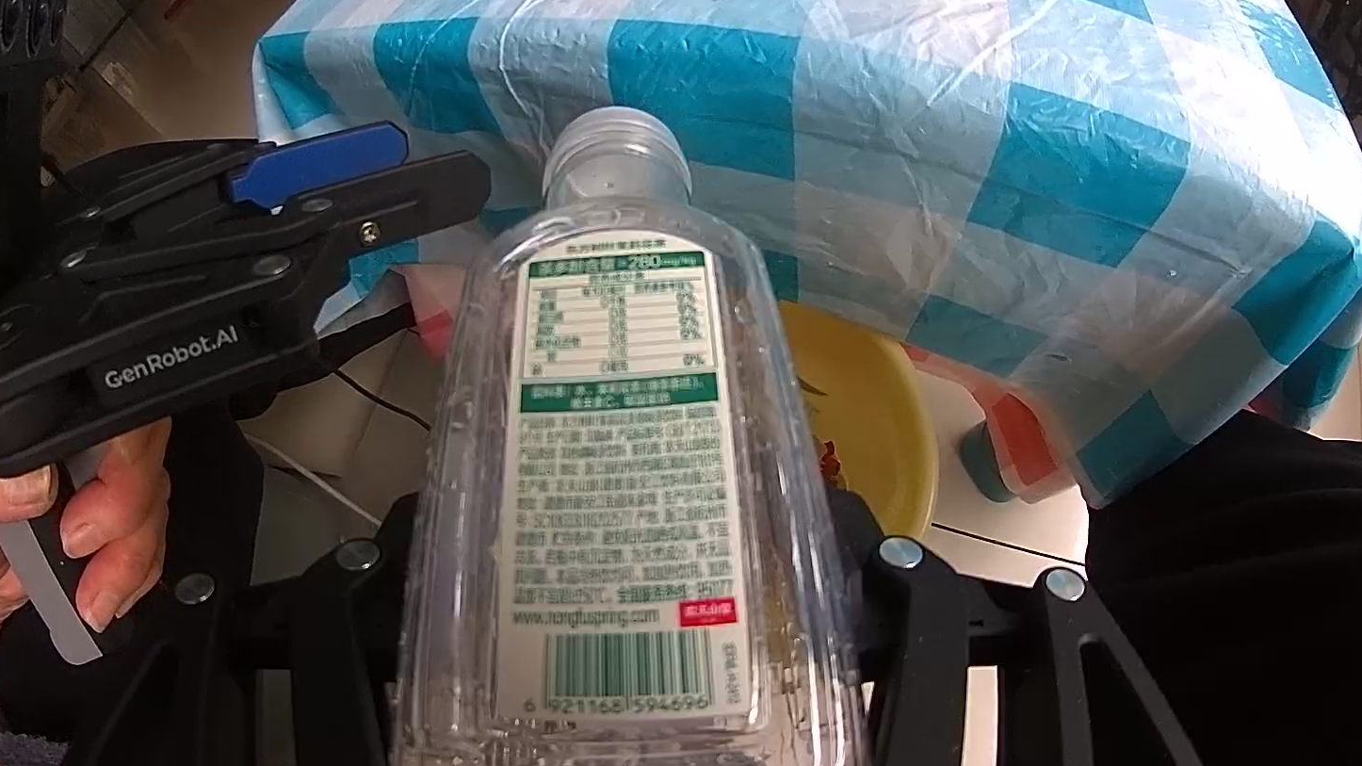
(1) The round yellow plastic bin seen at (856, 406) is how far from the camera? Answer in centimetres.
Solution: 35.8cm.
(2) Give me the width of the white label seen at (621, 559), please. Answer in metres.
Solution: 0.029m.
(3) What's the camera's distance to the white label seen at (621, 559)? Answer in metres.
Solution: 0.064m.
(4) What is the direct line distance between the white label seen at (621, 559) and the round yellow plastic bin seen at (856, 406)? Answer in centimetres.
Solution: 33.4cm.
